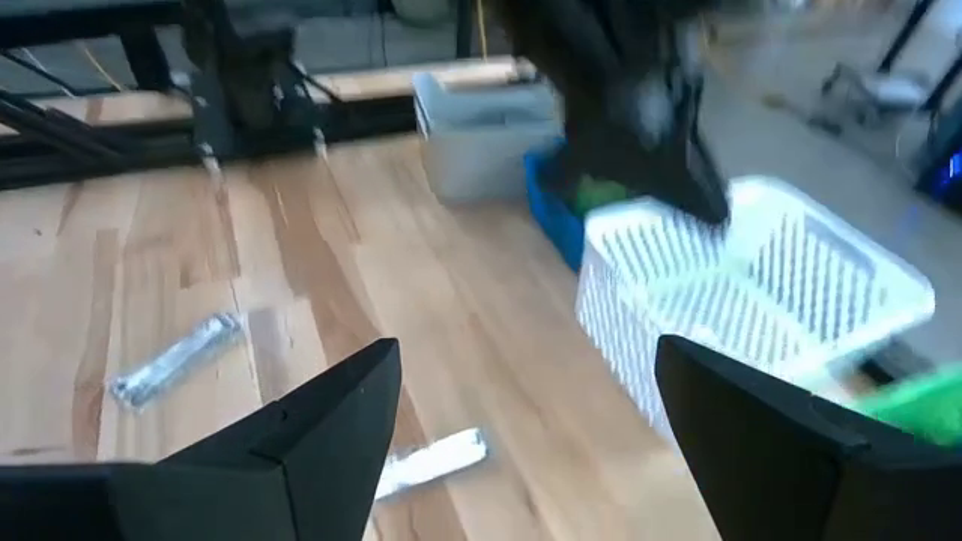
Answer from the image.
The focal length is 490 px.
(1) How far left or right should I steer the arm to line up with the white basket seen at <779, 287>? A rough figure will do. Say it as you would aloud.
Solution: Twenty-three centimetres right.
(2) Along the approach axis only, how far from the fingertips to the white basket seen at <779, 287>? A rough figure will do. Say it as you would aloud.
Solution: Twenty-eight centimetres.
